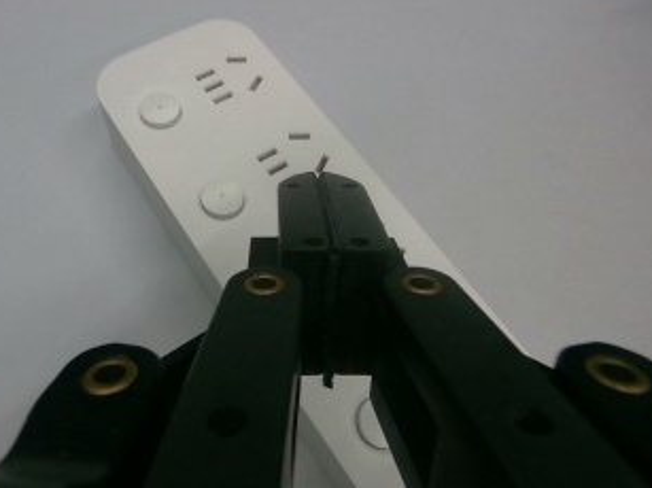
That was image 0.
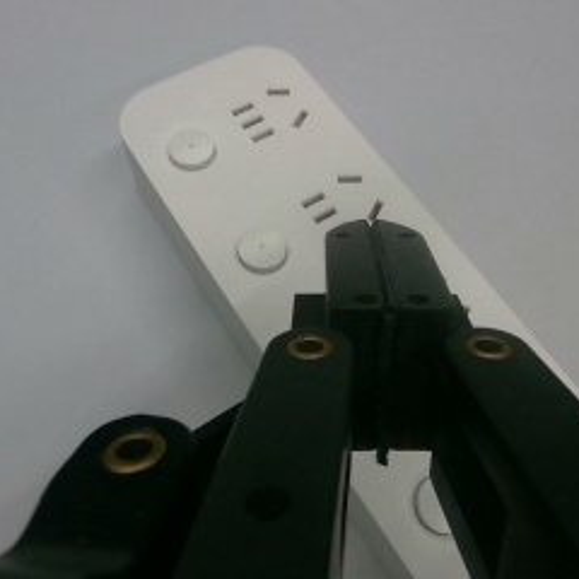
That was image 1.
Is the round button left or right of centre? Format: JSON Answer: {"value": "left"}
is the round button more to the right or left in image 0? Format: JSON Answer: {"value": "left"}
